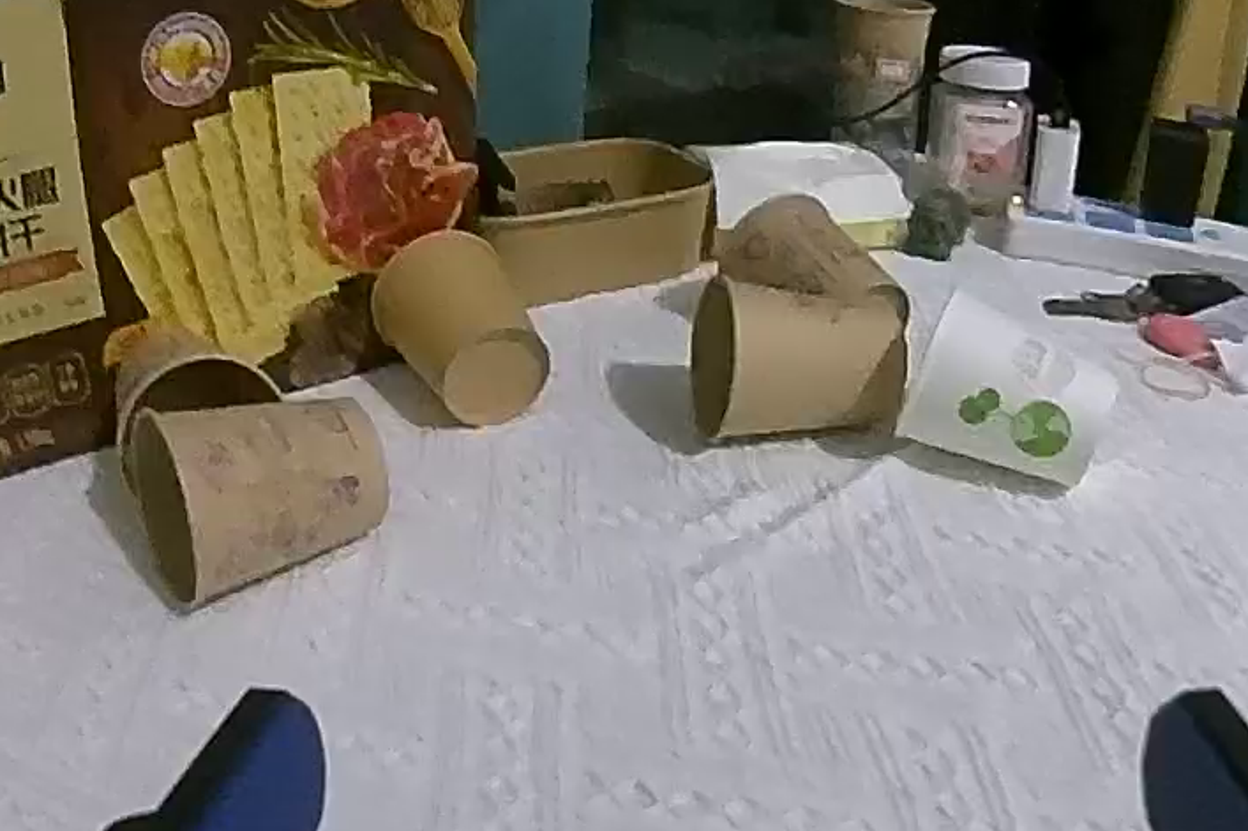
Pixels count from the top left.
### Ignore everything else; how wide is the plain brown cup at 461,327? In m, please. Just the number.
0.062

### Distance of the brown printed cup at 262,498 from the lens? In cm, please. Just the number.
35.5

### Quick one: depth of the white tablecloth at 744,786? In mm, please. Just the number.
319

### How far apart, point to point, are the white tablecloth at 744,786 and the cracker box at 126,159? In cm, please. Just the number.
35.8

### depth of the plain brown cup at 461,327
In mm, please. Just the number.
477

